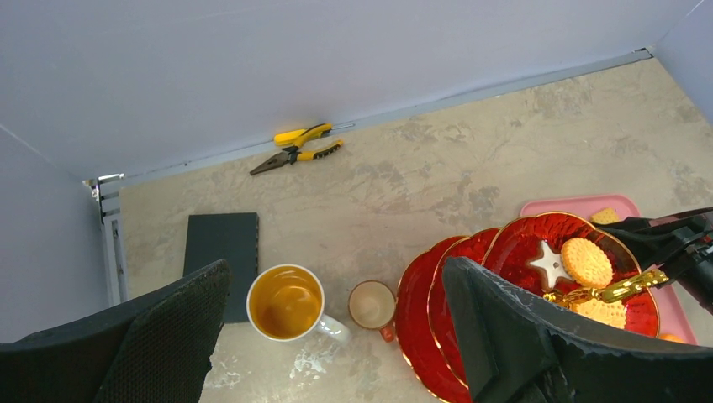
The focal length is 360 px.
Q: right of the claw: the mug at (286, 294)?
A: No.
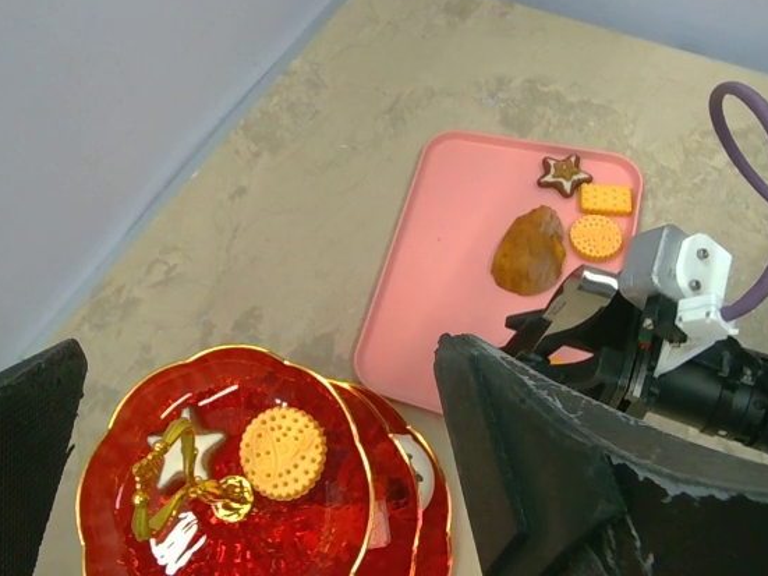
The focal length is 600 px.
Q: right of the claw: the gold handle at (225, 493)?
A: No.
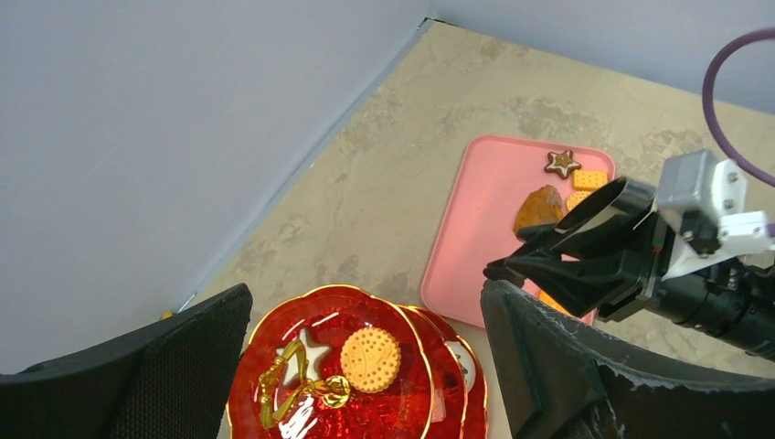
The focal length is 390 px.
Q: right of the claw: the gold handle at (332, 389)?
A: No.
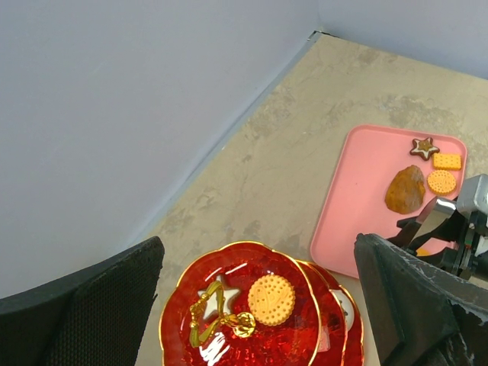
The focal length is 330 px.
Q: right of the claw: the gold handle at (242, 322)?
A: No.
